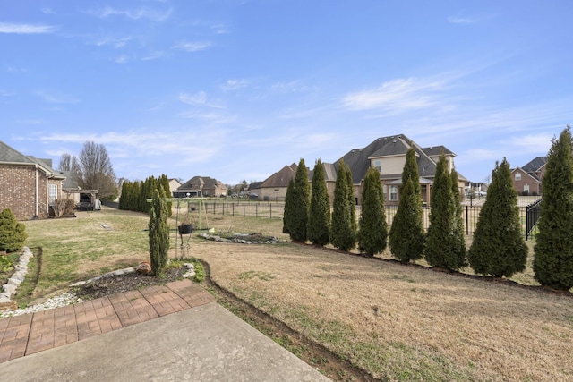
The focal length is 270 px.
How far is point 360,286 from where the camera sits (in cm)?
478

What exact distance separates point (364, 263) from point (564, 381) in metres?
4.65

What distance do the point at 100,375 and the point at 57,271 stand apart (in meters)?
4.79

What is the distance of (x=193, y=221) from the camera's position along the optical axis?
19188 mm

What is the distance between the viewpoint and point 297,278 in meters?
5.20

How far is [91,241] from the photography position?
9.33 m

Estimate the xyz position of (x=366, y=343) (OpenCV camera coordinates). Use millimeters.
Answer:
(878, 1667, 2918)

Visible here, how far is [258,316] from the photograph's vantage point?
3.71m

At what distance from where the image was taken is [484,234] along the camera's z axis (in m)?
5.82

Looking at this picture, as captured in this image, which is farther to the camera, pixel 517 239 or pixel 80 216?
pixel 80 216

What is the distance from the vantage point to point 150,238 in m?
5.23

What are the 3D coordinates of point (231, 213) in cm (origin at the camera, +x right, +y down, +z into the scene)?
(-517, 210, 2503)

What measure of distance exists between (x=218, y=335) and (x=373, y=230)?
590 cm

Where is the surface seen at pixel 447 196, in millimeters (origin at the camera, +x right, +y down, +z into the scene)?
(3916, 131, 6492)

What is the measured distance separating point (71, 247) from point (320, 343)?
8804mm

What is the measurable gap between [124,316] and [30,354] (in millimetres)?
1001

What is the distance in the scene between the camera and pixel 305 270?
586 cm

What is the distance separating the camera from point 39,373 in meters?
2.55

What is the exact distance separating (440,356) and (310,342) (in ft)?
4.33

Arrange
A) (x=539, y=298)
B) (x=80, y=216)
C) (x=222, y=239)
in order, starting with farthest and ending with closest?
(x=80, y=216) > (x=222, y=239) > (x=539, y=298)

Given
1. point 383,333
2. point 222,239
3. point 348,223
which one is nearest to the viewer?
point 383,333

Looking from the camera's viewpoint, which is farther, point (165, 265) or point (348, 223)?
point (348, 223)

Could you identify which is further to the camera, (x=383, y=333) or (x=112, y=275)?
(x=112, y=275)
